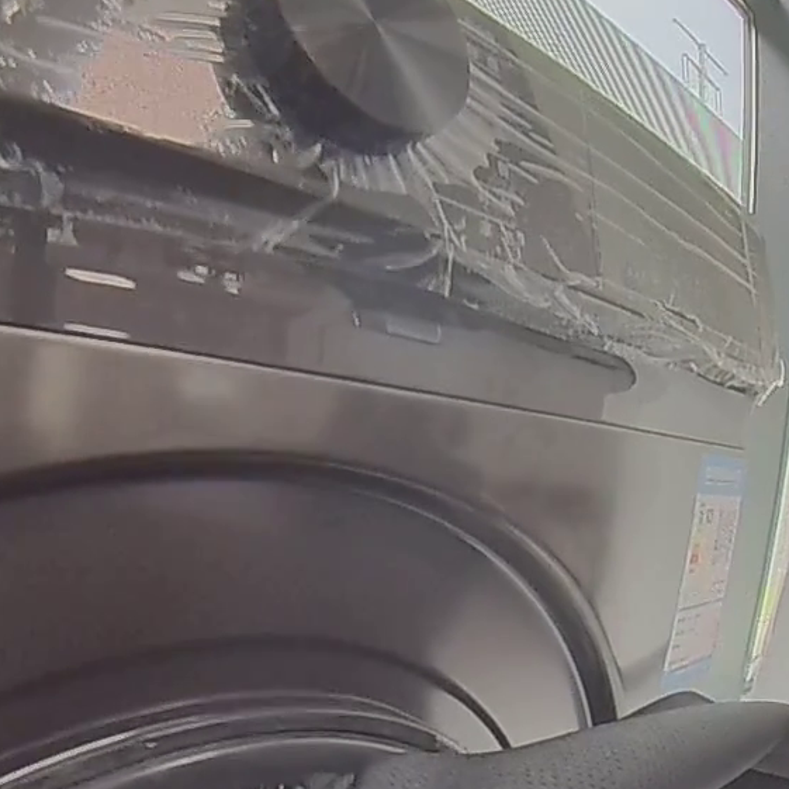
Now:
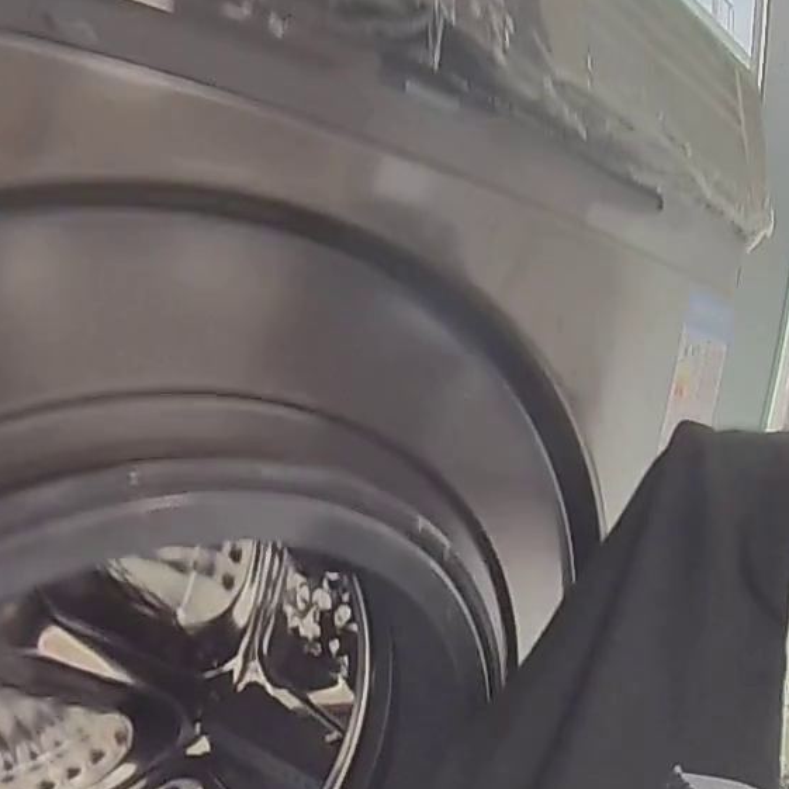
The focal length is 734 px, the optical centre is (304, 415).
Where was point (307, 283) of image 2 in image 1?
[315, 526]
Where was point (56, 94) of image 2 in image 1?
[56, 382]
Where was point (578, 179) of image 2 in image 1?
[589, 376]
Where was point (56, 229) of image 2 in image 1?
[62, 511]
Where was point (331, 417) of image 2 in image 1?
[344, 648]
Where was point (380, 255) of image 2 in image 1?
[391, 490]
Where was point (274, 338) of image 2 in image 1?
[286, 583]
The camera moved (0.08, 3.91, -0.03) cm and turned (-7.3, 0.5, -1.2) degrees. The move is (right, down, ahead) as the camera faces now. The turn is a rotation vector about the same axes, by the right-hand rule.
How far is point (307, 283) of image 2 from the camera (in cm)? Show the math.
Same point in image 1: (315, 526)
Lens distortion: small
Corrected for the turn = (315, 526) rotated by (7.3, -0.5, 1.2) degrees = (307, 432)
Shift in y = 432 − 283 = 149 px
Pixels from centre = 432 − 415 = 17 px
Depth = (focal length × move down − pixels from centre × move ahead) ÷ shift = (734 × 3.91 − 17 × (-0.03)) ÷ 149 = (2869.94 − (-0.51)) ÷ 149 = 2870.45 ÷ 149 = 19.3 cm
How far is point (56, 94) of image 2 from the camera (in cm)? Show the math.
Same point in image 1: (56, 382)
Lens distortion: too large to triangulate
Estimated depth ≈ 13.4 cm
